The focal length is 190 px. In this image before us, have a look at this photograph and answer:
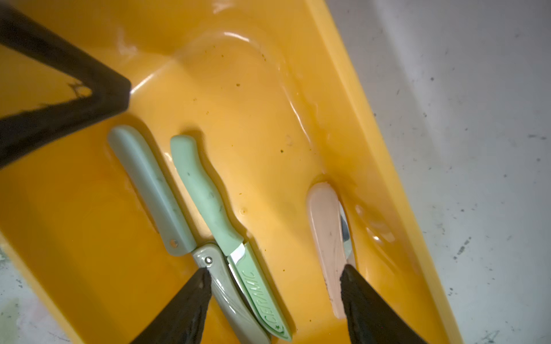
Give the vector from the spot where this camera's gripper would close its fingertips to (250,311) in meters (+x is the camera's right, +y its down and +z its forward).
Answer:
(-0.019, 0.055, 0.058)

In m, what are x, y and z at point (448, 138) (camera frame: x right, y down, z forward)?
(0.121, -0.019, 0.133)

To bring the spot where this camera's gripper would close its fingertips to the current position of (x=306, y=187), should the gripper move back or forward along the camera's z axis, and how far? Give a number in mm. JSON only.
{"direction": "forward", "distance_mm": 46}

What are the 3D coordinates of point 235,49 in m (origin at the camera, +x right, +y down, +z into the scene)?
(-0.024, -0.074, 0.127)

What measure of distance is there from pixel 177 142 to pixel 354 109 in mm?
111

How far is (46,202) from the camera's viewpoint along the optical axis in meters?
0.103

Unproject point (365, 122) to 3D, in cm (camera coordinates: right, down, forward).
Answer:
(3.3, -1.6, 6.9)

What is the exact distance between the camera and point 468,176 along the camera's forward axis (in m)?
0.136

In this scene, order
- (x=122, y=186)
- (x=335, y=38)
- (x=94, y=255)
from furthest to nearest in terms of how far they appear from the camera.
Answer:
(x=122, y=186) > (x=94, y=255) > (x=335, y=38)

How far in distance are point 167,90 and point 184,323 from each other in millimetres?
128

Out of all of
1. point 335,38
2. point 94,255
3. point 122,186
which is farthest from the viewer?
point 122,186

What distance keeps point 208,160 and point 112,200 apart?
0.070 m

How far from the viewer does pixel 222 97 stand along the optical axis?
133 mm

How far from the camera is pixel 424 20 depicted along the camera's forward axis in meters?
0.121

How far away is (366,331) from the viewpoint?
7.5 centimetres

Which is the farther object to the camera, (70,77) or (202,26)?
(202,26)

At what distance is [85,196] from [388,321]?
17.0 centimetres

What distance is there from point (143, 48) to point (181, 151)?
5.9cm

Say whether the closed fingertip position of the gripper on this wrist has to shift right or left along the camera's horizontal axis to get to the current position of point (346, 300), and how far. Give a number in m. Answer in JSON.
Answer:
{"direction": "right", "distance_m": 0.034}

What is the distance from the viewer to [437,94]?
0.421 ft

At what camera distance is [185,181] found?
0.132 m

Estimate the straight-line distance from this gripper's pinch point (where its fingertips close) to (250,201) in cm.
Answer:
6.0

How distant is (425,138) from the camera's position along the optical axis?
134 mm

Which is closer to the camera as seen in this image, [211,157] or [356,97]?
[356,97]

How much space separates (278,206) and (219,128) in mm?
68

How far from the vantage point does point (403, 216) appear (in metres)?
0.076

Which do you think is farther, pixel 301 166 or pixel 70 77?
pixel 301 166
